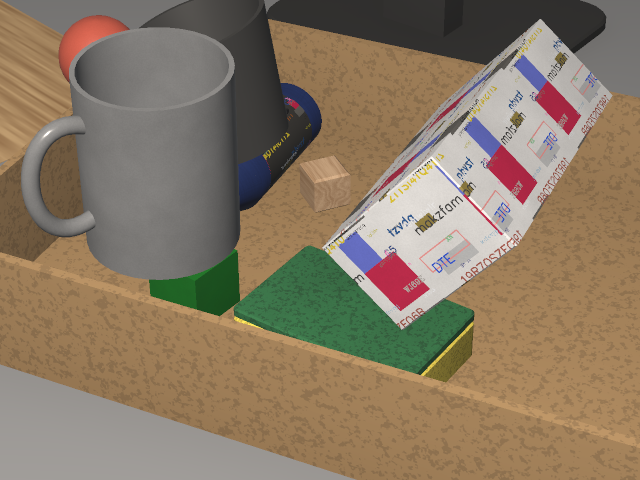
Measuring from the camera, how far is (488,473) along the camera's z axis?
2.373ft

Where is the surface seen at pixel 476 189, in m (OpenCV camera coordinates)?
(0.077, -0.025, 0.753)

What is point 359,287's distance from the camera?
2.753 ft

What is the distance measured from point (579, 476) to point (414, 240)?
14.9cm

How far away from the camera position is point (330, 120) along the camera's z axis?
3.376ft

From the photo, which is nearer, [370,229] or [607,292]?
[370,229]

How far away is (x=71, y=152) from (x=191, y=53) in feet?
0.403

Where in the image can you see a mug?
(149, 155)

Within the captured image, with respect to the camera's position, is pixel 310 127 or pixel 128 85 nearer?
pixel 128 85

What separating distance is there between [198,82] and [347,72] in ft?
0.564

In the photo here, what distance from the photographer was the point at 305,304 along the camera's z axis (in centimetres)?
82.7

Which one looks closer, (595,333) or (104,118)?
(104,118)

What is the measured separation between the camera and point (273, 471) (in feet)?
2.531

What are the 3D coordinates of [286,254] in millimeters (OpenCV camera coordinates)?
(-20, 9, 919)

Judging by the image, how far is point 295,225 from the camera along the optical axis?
3.095 ft

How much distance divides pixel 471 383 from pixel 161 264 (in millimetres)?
180

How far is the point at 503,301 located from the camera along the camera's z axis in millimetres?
879

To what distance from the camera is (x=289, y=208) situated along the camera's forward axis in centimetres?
95.9
